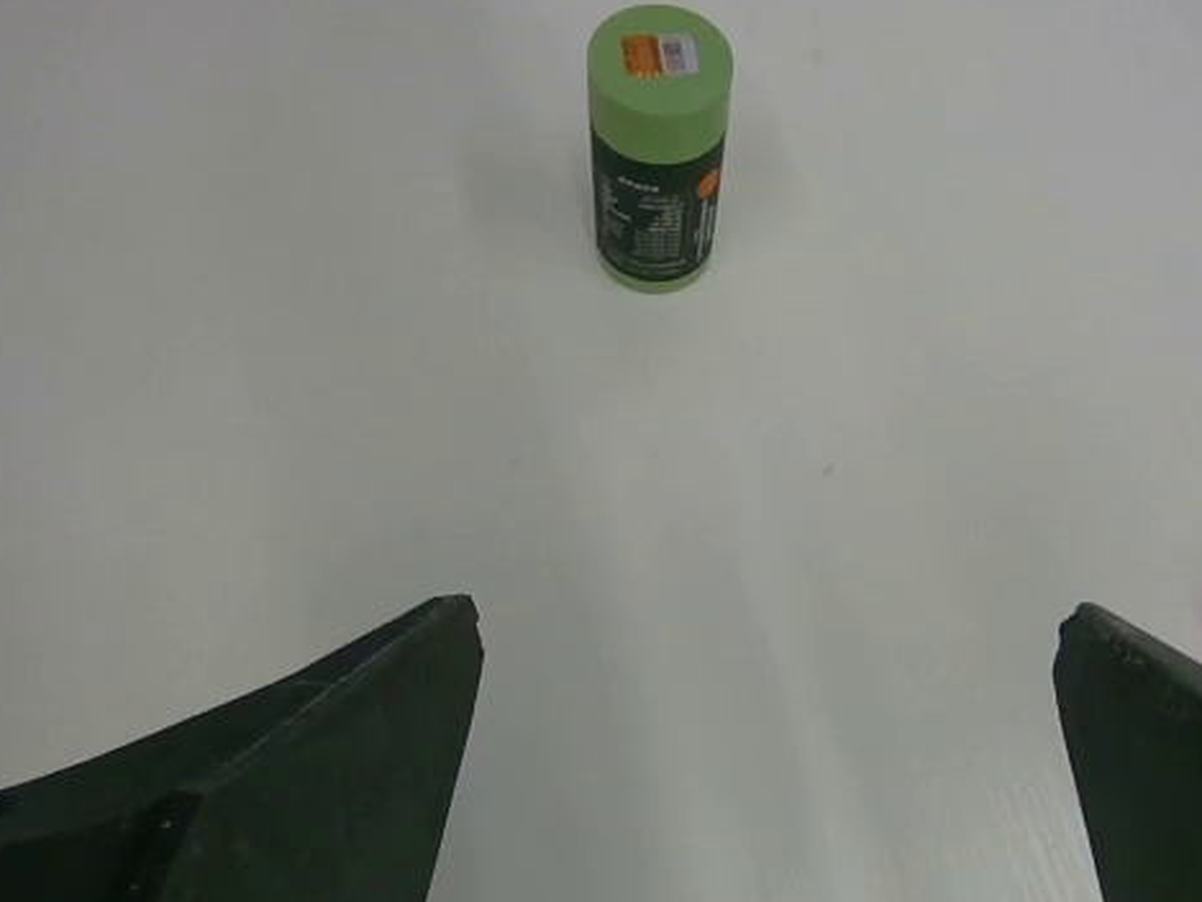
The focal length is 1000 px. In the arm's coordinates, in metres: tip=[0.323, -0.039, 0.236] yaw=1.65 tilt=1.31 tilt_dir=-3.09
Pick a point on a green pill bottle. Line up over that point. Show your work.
Green pill bottle: at (657, 62)
Where the gripper would land: (703, 823)
Offset right in the image ≈ -0.026 m
Offset up in the image ≈ 0.226 m
Image right, in the arm's axes = (cos(yaw), sin(yaw)) = (cos(1.65), sin(1.65)) = (-0.079, 0.997)
Image up, in the arm's axes = (-sin(yaw), cos(yaw)) = (-0.997, -0.079)
Move = offset right × image right + offset up × image up = -0.026 × (-0.079, 0.997) + 0.226 × (-0.997, -0.079) = (-0.223, -0.044) m
Goal = tip + move = (0.323, -0.039) + (-0.223, -0.044) = (0.100, -0.083) m
Length of the move = √((-0.223)² + (-0.044)²) = 0.227 m
Lined up already (within 0.02 m)? 0.227 ≥ 0.02, so no
